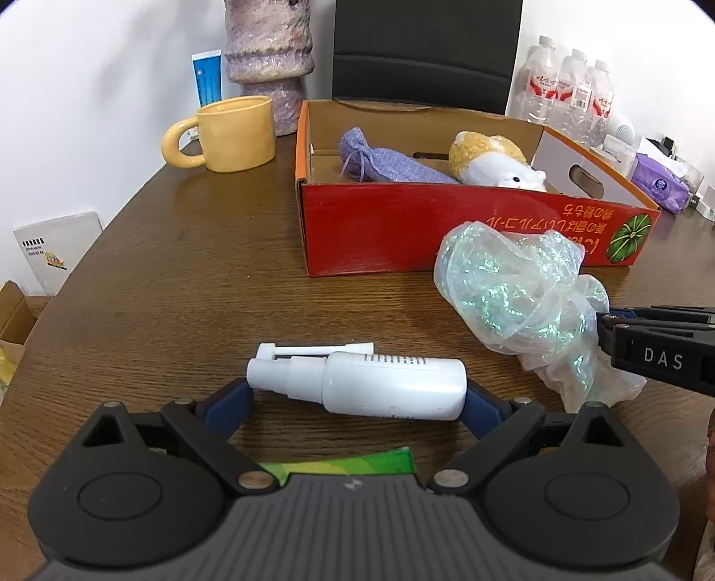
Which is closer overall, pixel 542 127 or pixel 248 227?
pixel 248 227

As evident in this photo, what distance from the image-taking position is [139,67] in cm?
41.2

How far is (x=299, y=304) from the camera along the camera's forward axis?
0.677 ft

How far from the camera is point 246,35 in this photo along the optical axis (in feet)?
1.06

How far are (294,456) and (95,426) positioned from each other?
3.57 inches

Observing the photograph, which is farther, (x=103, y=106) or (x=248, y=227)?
(x=103, y=106)

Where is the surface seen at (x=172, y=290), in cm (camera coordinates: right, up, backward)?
(-12.9, 0.7, -21.2)

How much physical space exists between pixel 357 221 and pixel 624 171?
0.57 meters

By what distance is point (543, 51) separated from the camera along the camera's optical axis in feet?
1.28

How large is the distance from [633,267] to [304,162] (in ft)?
1.10

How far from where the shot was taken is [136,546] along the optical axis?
33mm

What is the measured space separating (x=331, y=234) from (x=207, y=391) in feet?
0.38

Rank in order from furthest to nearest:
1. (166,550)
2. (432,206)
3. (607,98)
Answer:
(607,98), (432,206), (166,550)

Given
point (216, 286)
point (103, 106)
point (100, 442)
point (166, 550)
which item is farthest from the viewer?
point (103, 106)

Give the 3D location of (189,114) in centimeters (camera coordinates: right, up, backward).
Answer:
(-30.9, 34.9, -50.0)

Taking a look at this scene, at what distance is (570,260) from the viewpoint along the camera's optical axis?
16.5 cm

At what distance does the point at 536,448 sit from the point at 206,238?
268 millimetres

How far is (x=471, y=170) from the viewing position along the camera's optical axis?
0.966 ft

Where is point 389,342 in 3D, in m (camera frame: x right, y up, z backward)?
(0.019, -0.024, -0.187)

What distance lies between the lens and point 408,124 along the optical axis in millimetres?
358

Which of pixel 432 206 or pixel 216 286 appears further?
pixel 216 286

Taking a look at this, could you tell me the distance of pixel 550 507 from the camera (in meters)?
0.04

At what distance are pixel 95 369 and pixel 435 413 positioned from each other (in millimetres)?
199
